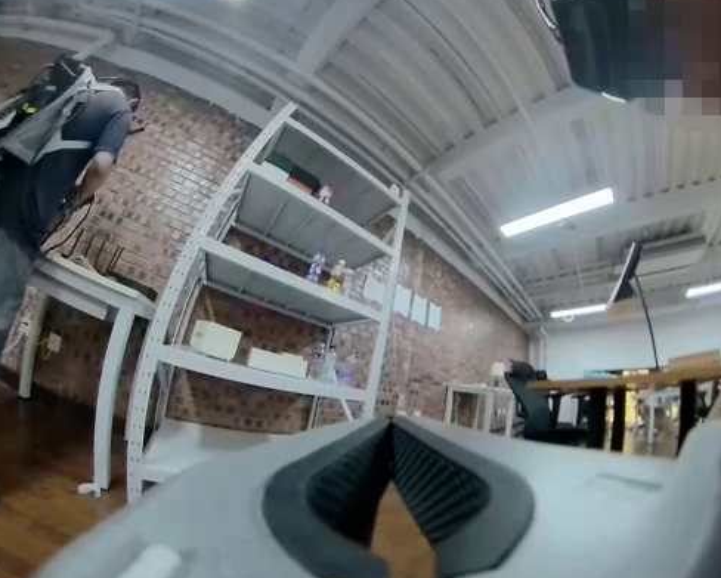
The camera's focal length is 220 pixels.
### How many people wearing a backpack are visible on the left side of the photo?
One person

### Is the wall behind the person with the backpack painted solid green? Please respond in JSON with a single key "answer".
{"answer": "no"}

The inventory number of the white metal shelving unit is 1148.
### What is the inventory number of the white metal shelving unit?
1148

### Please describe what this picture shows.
The picture shows an indoor workspace viewed from behind a dark gripper, with a white metal shelving unit against a brick wall, a person wearing a backpack at a table on the left, and desks on the right.

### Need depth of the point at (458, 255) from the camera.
10.2 ft

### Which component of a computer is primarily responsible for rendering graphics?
The graphics processing unit (GPU)

